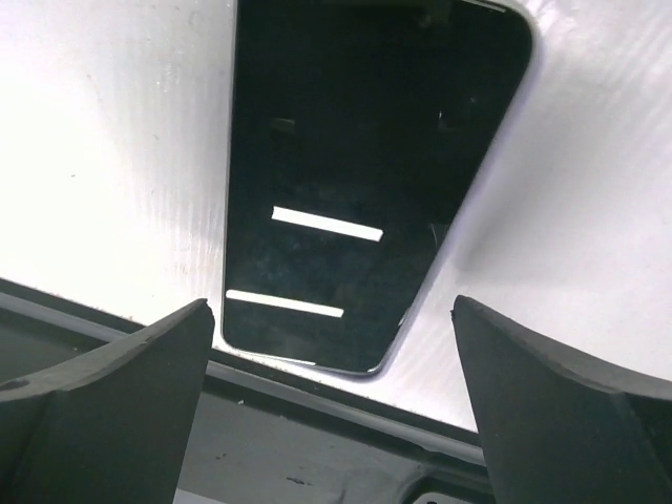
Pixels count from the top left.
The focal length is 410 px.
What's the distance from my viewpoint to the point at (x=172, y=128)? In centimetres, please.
The point at (x=172, y=128) sits about 14.0 cm away.
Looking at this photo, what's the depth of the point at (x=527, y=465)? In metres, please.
0.092 m.
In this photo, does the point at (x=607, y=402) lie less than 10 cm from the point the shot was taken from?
Yes
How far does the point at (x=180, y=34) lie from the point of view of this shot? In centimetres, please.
It's roughly 12.1 cm from the lens.
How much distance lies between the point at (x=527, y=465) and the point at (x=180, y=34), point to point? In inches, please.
~5.8 in
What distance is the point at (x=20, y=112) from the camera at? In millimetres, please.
145 mm, roughly.
